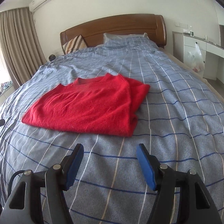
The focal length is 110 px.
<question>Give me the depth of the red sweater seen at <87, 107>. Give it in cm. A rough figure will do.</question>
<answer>24 cm</answer>
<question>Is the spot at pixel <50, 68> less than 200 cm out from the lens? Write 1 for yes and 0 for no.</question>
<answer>1</answer>
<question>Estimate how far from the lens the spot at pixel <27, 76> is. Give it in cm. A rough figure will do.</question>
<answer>152 cm</answer>
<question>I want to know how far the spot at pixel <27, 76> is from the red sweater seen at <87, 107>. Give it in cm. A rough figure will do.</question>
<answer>220 cm</answer>
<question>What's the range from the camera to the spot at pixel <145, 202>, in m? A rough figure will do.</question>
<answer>0.10 m</answer>
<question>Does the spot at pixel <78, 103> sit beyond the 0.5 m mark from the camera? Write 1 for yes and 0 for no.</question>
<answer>0</answer>
